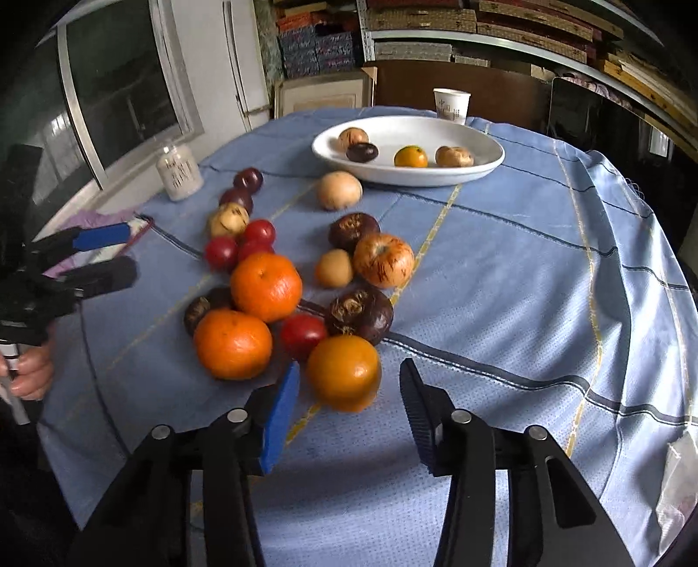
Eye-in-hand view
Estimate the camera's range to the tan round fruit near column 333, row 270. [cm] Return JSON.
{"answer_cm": 17.9}

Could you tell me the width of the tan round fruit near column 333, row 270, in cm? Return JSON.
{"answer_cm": 2.5}

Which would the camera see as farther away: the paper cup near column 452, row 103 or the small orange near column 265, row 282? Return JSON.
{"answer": "paper cup"}

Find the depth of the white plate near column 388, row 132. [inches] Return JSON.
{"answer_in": 15.1}

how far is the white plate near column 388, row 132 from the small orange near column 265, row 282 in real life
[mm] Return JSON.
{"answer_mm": 369}

